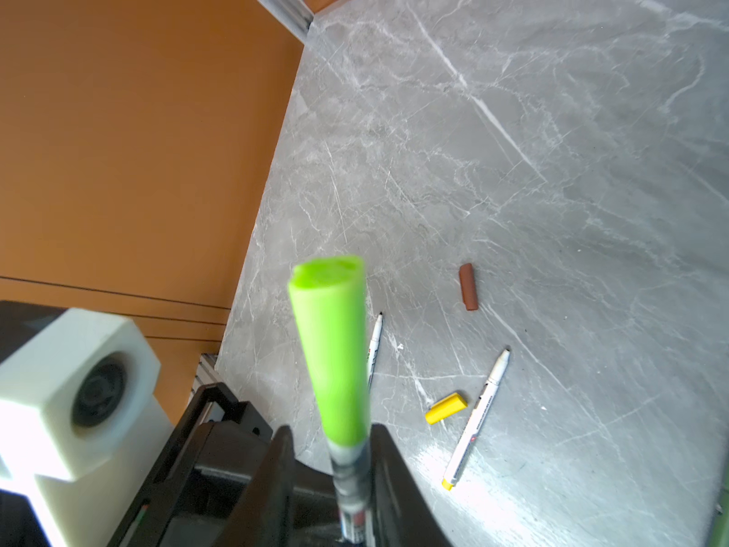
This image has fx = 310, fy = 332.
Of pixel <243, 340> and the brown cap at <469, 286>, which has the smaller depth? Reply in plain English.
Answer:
The brown cap at <469, 286>.
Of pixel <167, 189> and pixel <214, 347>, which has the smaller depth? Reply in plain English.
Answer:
Pixel <167, 189>.
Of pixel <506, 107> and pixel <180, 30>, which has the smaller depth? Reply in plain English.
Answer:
Pixel <506, 107>.
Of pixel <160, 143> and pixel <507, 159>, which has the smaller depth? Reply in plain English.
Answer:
Pixel <507, 159>.
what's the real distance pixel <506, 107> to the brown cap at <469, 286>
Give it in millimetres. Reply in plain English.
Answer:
Just about 178mm.
